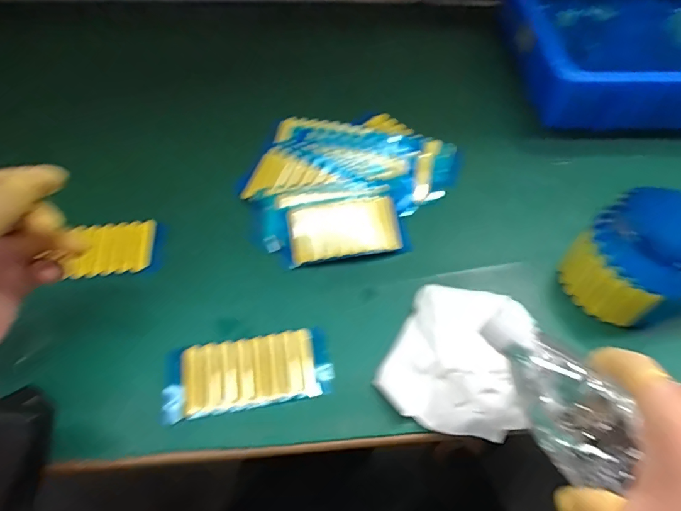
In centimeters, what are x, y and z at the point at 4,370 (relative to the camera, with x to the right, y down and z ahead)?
(-21.6, 7.5, 30.0)

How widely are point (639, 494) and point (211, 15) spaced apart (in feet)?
1.83

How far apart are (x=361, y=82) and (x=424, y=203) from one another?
0.48m

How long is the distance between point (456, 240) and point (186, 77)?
14.51 inches

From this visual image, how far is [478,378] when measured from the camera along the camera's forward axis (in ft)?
1.04

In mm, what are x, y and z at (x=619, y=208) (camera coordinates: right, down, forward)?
(225, -38, 348)

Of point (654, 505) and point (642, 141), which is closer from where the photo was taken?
point (654, 505)

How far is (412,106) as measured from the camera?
82.0 cm

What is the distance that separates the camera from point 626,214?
1.127 ft

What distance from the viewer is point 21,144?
41.6 cm

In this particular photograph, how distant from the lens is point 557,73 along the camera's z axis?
1.371 feet

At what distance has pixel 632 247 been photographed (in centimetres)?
33.0

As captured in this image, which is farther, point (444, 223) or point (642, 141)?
point (642, 141)

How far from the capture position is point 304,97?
766 mm

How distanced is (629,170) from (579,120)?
0.256 feet

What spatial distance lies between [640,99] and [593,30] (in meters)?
0.13

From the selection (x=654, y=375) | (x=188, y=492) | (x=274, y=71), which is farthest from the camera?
(x=188, y=492)

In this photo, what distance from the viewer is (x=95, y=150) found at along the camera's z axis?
51.1 cm

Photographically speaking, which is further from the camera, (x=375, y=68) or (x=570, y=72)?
(x=375, y=68)

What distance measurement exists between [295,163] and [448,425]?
25.1 cm

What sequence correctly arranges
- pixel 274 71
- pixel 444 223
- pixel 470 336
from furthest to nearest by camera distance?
pixel 274 71
pixel 444 223
pixel 470 336

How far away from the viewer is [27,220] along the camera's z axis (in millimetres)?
251

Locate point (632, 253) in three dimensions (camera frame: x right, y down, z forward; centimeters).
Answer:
(22.2, -0.2, 32.7)
